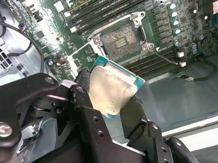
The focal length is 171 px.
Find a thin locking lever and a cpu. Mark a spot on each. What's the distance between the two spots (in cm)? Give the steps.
Thin locking lever: pixel (169, 61), depth ≈ 31.0 cm
Cpu: pixel (113, 91), depth ≈ 14.4 cm
Difference in the image plane ≈ 13.6 cm
Depth difference = 31.0 - 14.4 = 16.6 cm
Distance = √(difference in the image plane² + depth difference²) = √(13.6² + 16.6²) = 21.5 cm
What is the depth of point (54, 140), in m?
0.32
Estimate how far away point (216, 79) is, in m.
0.26
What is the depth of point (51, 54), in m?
0.31
